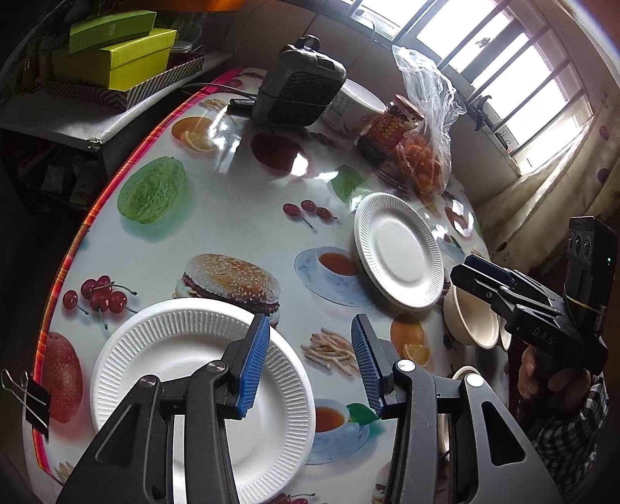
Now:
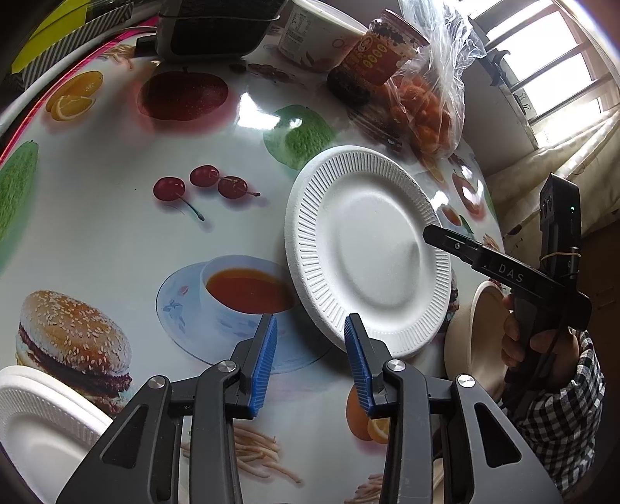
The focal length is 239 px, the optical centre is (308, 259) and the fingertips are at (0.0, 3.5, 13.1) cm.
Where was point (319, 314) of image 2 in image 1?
[374, 276]
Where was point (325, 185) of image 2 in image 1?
[369, 214]
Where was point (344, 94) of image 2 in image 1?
[368, 154]
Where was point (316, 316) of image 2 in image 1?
[375, 280]
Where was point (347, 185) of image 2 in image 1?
[380, 214]
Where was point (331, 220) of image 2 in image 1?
[373, 232]
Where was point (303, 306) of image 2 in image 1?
[367, 274]
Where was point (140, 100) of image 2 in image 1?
[252, 150]
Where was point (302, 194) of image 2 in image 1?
[360, 218]
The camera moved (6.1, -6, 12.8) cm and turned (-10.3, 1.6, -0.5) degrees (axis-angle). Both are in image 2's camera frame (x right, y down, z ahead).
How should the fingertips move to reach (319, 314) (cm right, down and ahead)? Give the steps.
In image 1: (374, 276)
Lens distortion: small
With the camera's turn undone = (374, 276) rotated by (10.3, -1.6, 0.5) degrees = (367, 233)
Parallax in y = 233 - 314 = -81 px
Pixels from centre = 233 - 259 = -26 px
Depth = (focal length * move down - pixels from centre * move ahead) / parallax = (239 * (-6) - (-26) * 12.8) / (-81) = (-1434 - (-332.8)) / (-81) = -1101.2 / (-81) = 13.6 cm
Right of the camera = (x - centre x) * depth / focal length = (319 - 308) * 13.6 / 239 = 0.6 cm
Down from the camera = (y - centre y) * depth / focal length = (314 - 259) * 13.6 / 239 = 3.1 cm
Offset = (right, down, depth) - fingertips = (0.6, 3.1, 13.6) - (0.0, 3.5, 13.1) = (0.6, -0.4, 0.5) cm
Between the fingers? maybe
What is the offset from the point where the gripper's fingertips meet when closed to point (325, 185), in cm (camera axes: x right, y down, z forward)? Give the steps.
In image 1: (369, 214)
Lens distortion: too large to triangulate
Depth ≈ 16.4 cm
Right of the camera ≈ 1.2 cm
Down from the camera ≈ -5.3 cm
Offset = (right, down, depth) - fingertips = (1.2, -5.3, 16.4) - (0.0, 3.5, 13.1) = (1.2, -8.8, 3.3) cm
Between the fingers? no
